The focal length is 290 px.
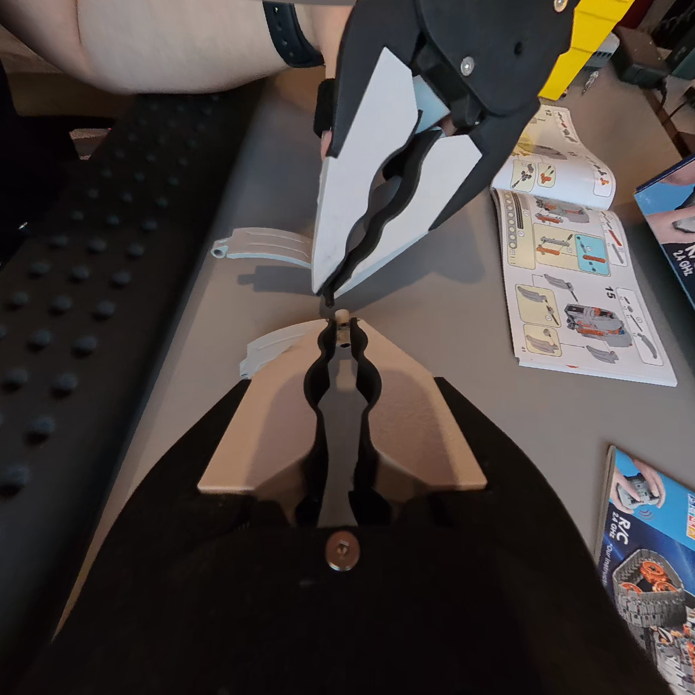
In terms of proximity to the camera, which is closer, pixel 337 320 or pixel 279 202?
pixel 337 320

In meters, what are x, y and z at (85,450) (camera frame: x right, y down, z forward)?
(-0.124, 0.049, 0.138)

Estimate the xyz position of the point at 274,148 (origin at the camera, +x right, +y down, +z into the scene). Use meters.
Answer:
(-0.069, -0.186, 0.273)

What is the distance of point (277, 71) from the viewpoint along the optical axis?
0.227 meters

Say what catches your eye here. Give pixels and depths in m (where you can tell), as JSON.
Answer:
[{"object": "small pale cylindrical connector", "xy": [341, 315]}, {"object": "blue printed box", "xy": [647, 556], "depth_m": 0.163}, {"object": "open instruction booklet", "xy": [575, 270], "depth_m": 0.252}, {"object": "black perforated panel", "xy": [94, 263], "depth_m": 0.175}, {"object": "grey bench", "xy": [432, 338], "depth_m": 0.209}]

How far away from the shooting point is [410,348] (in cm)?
20.3

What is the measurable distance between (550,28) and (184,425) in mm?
250

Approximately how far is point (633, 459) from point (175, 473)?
0.832ft

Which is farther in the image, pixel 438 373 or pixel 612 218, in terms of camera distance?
pixel 612 218

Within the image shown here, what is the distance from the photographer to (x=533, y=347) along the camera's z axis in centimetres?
21.5

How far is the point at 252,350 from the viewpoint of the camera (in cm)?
16.1

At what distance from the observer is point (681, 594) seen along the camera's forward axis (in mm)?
157

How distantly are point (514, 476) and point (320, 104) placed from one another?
6.78 inches

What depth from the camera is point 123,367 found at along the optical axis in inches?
6.11

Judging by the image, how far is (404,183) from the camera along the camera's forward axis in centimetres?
14.7

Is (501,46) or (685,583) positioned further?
(685,583)

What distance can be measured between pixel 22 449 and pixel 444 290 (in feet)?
0.851

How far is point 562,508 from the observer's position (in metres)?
0.060
